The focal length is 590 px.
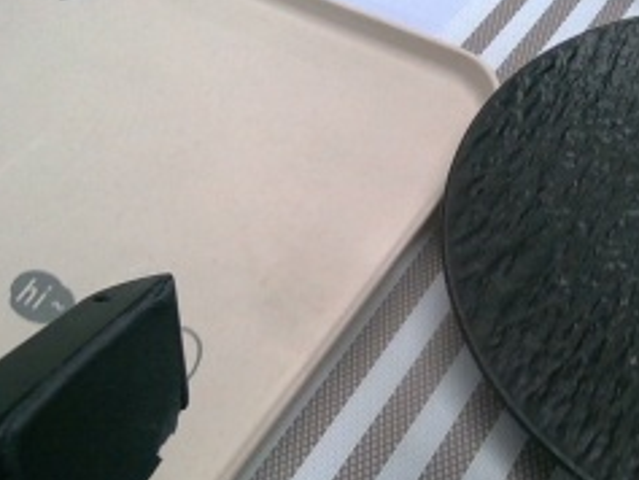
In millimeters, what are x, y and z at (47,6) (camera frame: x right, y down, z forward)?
(-144, -126, 347)

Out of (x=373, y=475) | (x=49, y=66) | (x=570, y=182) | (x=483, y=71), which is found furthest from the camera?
(x=49, y=66)

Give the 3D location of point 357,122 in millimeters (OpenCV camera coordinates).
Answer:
(17, -51, 259)

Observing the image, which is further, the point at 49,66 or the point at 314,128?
the point at 49,66

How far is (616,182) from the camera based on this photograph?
0.665 ft

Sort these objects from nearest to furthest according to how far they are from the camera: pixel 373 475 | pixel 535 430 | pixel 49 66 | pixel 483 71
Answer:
pixel 535 430 → pixel 373 475 → pixel 483 71 → pixel 49 66

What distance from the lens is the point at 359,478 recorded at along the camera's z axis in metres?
0.185

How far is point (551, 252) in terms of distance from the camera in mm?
192

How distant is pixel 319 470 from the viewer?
18.9 centimetres

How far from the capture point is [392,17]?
0.291m

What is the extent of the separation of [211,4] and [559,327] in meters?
0.246

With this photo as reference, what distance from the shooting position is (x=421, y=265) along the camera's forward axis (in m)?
0.218

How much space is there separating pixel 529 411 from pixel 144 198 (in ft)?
0.591

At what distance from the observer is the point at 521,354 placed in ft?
0.566

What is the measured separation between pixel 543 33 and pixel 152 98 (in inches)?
7.35

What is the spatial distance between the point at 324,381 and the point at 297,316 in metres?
0.027

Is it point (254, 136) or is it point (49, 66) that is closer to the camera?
point (254, 136)

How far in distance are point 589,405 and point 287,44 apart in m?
0.217

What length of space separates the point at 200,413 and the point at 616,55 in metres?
0.210

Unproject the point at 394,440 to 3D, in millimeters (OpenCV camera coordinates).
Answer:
(25, 65, 188)

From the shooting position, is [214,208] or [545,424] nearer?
[545,424]

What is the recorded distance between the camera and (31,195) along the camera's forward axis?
276 mm

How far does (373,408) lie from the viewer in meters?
0.195
